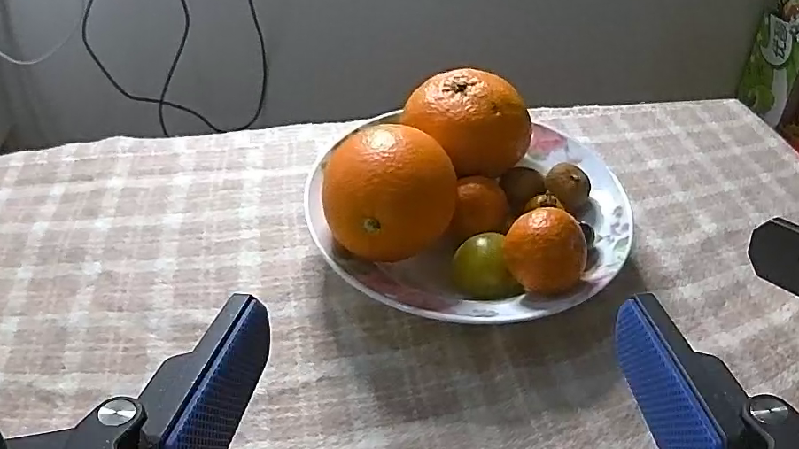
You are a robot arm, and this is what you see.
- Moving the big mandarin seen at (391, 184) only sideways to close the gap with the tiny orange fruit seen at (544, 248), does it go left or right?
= right
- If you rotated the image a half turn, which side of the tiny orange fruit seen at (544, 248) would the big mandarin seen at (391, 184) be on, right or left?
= right
